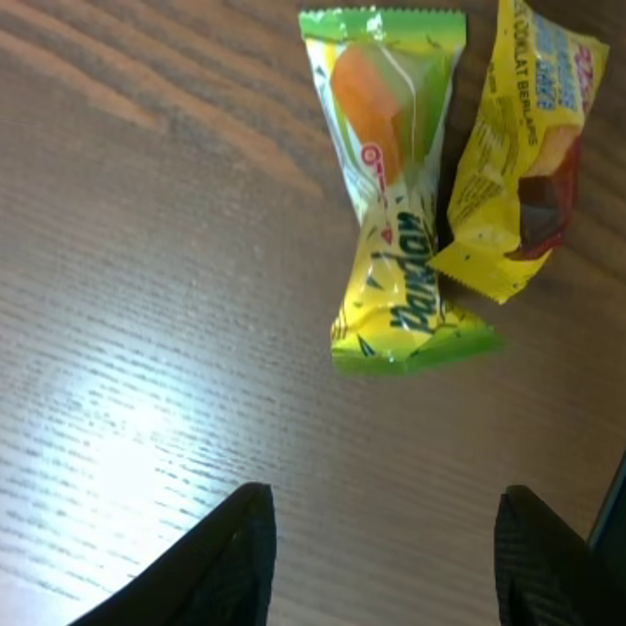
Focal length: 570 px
- Is the yellow packet at column 526, row 148's pixel x-coordinate greater than half the image width?
= yes
- If the gripper moved sideways into the yellow packet at column 526, row 148, which side of the gripper, right or left, would trail behind the contact, as the camera sees it?
= left
